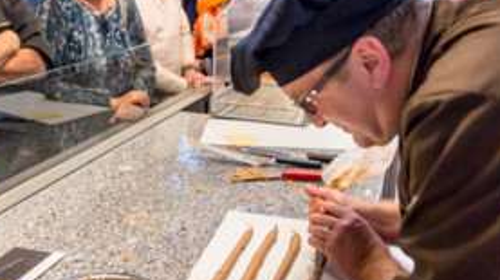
(1) In terms of depth, which comes first from the camera: the red-handled tool at 275,174 or the wooden stick at 282,271?
(a) the red-handled tool (b) the wooden stick
Solution: (b)
(2) I want to know how far the black chef hat at 327,0 is from the camera.
(a) 418 mm (b) 884 mm
Solution: (b)
